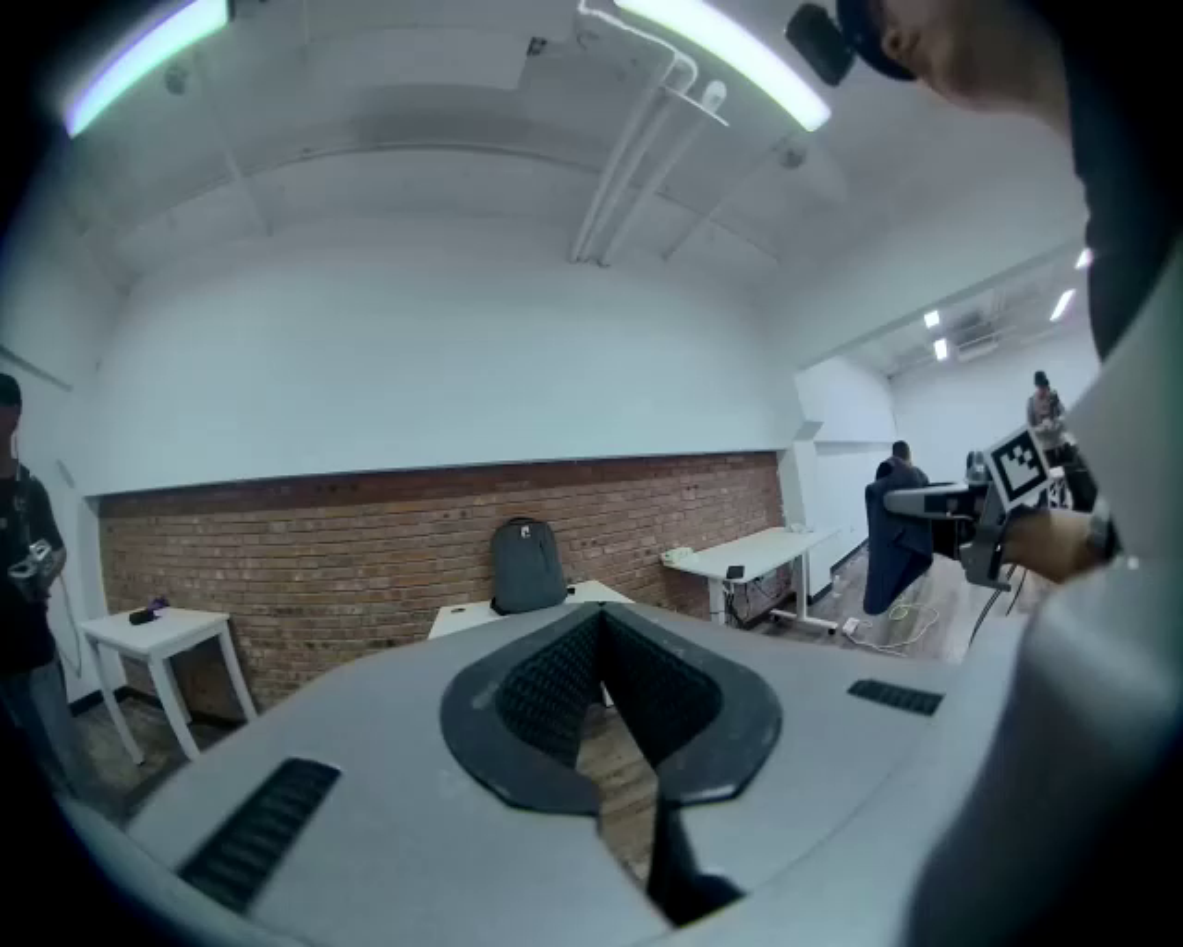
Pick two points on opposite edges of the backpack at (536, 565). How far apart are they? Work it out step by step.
True span ~ 28.2 cm
Edges: (494, 565), (561, 565)
Apparent span = 561 - 494 = 67 px
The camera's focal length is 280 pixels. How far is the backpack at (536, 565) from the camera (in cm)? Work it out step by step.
Depth = focal length * true span / apparent span = 280 * 28.2 / 67 = 117.9 cm
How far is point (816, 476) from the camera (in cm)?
213.3
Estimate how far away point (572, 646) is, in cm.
8.7
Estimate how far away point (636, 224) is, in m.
1.61
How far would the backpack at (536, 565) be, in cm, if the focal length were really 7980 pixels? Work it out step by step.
Depth = focal length * true span / apparent span = 7980 * 28.2 / 67 = 3358.7 cm
